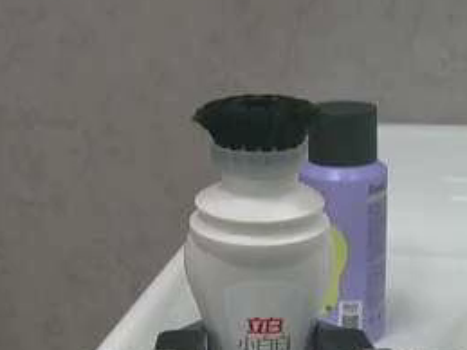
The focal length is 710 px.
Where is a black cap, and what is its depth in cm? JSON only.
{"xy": [343, 128], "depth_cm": 33.3}
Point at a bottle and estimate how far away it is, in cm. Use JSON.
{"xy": [343, 168], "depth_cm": 33.8}
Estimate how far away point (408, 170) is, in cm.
49.6
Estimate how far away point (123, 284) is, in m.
0.633
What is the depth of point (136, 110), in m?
0.577
